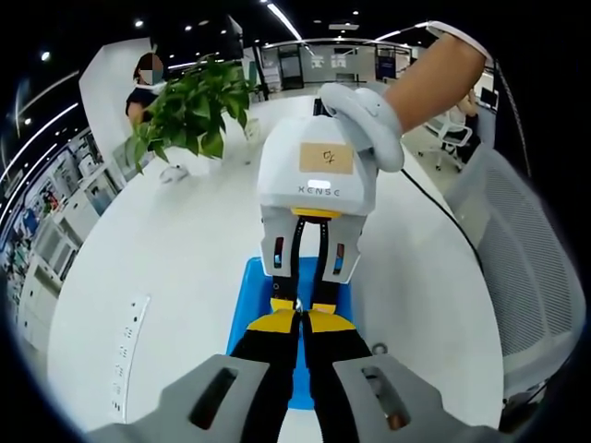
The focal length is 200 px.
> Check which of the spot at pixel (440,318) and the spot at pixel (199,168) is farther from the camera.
the spot at pixel (199,168)
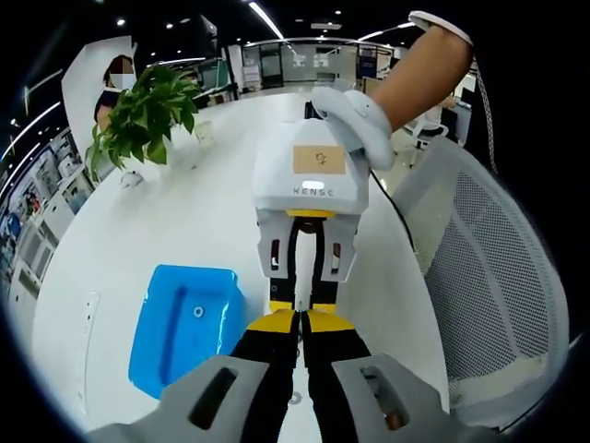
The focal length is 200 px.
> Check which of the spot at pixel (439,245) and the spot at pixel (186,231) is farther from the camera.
the spot at pixel (186,231)
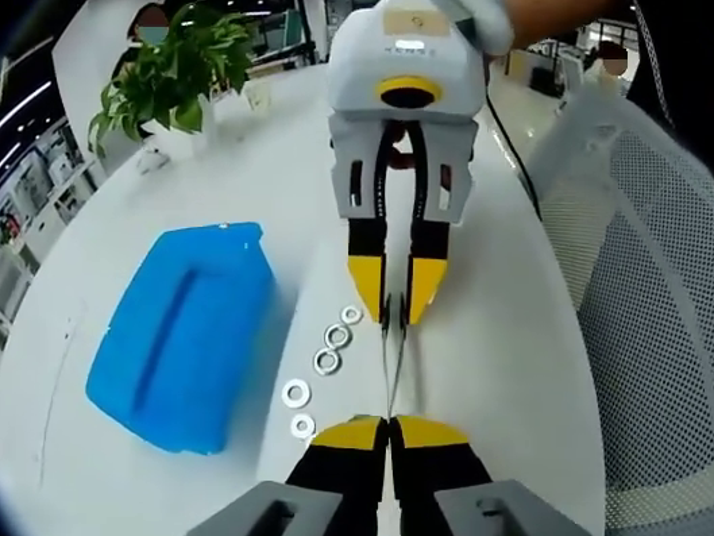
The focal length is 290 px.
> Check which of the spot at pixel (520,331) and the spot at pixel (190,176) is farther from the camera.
the spot at pixel (190,176)
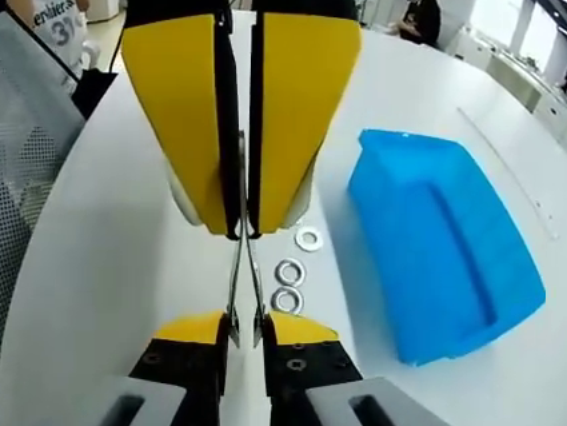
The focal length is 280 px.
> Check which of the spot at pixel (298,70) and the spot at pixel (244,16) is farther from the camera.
the spot at pixel (244,16)
